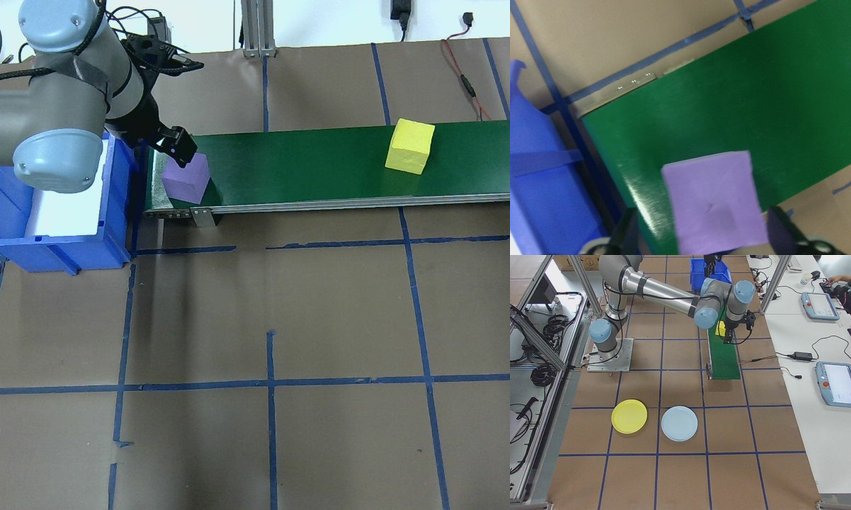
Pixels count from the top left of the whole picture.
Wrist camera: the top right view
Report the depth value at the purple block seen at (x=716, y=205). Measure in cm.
Around 21.6 cm
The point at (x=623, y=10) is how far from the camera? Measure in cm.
Around 29.2 cm
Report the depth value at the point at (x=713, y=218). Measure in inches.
Around 8.5 in
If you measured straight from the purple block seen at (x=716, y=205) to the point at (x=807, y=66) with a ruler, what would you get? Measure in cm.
Around 15.0 cm
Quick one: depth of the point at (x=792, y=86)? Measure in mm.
Around 222 mm
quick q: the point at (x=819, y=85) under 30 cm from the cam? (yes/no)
Yes
